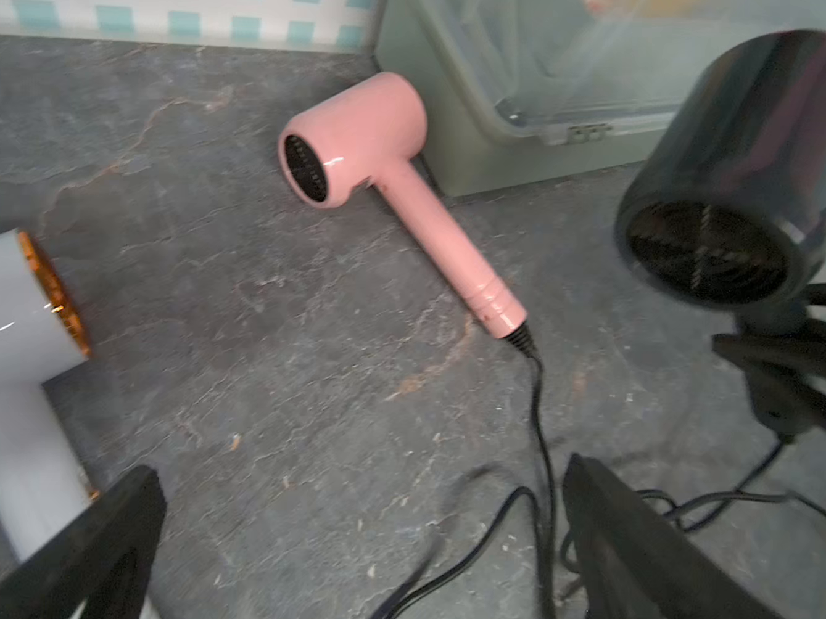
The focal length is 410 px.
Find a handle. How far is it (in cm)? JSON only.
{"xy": [461, 262], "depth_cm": 33.8}
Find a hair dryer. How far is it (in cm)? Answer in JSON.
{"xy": [350, 143], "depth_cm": 30.9}
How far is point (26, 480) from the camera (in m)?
0.187
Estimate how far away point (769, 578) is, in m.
0.341
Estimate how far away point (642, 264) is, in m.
0.200
